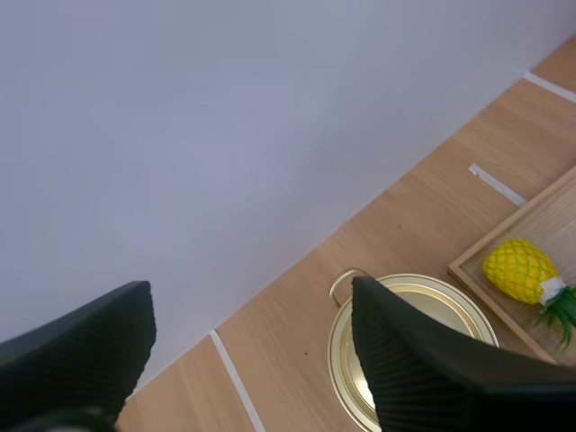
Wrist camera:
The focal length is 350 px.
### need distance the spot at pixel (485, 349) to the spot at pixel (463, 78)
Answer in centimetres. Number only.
46.3

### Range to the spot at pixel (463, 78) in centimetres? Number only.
44.2

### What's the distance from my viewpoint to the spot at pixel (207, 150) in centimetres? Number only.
30.7

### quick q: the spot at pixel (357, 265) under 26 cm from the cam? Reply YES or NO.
NO.

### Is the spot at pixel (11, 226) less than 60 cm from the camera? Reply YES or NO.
YES.

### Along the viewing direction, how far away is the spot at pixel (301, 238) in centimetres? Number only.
49.5

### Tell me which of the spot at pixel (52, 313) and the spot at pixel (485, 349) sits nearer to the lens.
spot at pixel (485, 349)

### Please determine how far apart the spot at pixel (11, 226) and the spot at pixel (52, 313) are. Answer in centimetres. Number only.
12.3

